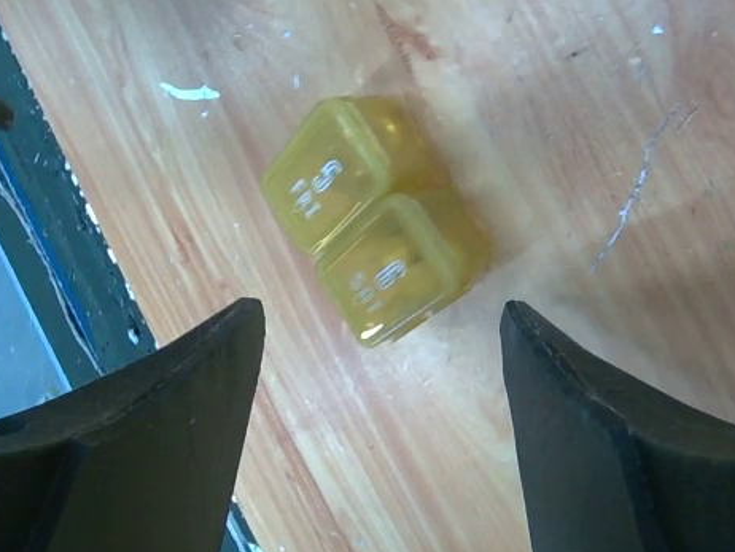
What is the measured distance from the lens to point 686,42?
0.378 feet

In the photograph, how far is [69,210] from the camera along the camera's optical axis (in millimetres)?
317

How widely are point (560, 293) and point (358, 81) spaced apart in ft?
0.26

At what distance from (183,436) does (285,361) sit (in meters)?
0.14

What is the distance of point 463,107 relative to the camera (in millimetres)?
153

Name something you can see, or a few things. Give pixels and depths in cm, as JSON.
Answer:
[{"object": "wooden table", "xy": [668, 50], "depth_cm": 11.8}, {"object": "yellow case", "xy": [373, 223], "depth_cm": 15.4}]

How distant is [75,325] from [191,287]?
0.406 ft

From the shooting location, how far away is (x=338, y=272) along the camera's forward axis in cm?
16.6

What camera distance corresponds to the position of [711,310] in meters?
0.13

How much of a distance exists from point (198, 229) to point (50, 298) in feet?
0.53

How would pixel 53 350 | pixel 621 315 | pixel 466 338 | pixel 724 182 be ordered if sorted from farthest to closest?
1. pixel 53 350
2. pixel 466 338
3. pixel 621 315
4. pixel 724 182

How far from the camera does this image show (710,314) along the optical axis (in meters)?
0.13

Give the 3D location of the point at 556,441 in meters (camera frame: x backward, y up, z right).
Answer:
(-0.095, -0.025, 0.029)

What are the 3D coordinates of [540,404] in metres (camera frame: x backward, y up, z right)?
(-0.106, -0.022, 0.030)

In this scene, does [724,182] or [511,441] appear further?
[511,441]

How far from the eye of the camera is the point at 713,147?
0.389 feet

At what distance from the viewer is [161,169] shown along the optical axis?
0.825 feet

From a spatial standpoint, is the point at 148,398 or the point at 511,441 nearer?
the point at 148,398
